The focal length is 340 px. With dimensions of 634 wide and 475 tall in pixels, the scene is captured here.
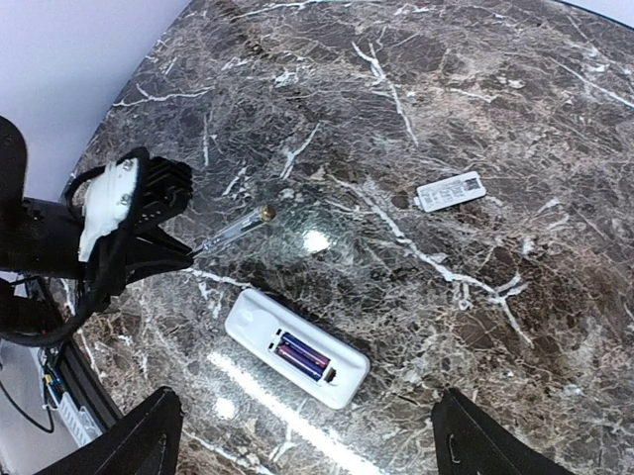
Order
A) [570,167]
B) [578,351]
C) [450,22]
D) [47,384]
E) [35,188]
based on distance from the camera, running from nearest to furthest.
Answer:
[578,351] < [570,167] < [450,22] < [47,384] < [35,188]

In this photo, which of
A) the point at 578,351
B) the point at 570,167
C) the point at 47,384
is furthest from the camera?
the point at 47,384

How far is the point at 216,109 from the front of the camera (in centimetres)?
41.5

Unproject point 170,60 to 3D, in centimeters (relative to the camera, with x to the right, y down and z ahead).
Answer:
(-24.4, -31.7, 51.6)

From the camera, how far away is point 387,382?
24.5 centimetres

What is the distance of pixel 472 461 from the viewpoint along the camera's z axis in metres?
0.068

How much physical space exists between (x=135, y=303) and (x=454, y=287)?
35.3cm

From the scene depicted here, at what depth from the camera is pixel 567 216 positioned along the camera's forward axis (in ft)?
0.726

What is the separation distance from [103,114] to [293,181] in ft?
1.689

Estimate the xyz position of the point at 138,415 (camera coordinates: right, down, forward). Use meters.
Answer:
(-0.044, 0.046, 0.072)

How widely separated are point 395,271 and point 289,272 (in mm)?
95

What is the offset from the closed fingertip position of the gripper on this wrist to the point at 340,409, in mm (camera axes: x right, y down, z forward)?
(26, 87, 159)

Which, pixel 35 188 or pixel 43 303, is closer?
pixel 43 303

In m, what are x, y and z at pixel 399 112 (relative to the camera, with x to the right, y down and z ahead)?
(0.090, -0.123, 0.307)

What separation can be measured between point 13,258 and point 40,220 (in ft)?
0.107

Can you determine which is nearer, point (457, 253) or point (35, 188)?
point (457, 253)

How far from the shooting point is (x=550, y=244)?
0.729ft

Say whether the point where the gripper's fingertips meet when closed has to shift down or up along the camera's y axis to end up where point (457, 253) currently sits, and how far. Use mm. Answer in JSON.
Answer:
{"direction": "up", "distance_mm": 40}

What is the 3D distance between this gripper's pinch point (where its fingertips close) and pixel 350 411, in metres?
0.181

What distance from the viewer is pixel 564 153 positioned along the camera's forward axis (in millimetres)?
233

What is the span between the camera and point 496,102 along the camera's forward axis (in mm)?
271

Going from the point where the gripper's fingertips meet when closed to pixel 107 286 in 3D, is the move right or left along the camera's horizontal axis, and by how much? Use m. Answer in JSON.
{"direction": "left", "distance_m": 0.133}

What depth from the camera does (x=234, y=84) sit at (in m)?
0.416

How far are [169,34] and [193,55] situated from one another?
0.157m

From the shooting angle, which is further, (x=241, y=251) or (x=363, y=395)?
(x=241, y=251)

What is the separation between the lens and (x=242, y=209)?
347mm

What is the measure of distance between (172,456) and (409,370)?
202 mm
